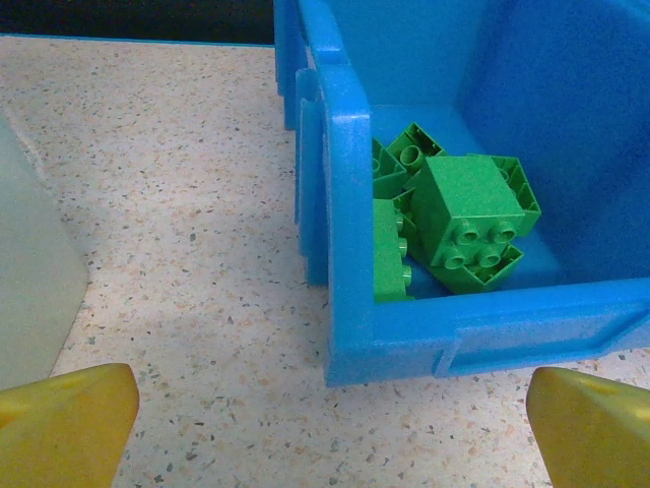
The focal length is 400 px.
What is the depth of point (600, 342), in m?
0.150
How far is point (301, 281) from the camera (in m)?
0.201
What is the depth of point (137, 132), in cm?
27.5
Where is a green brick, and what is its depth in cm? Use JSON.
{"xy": [468, 216], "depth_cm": 15.5}
